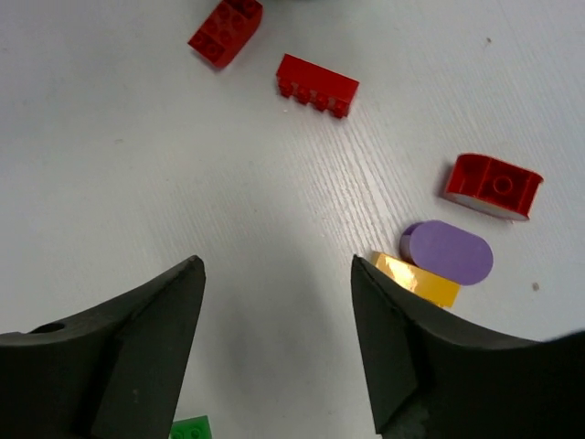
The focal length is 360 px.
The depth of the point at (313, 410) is 299 mm.
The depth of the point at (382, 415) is 101 mm.
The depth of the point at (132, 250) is 315 mm.
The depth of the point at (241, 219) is 308 mm.
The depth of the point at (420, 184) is 298 mm.
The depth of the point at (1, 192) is 326 mm.
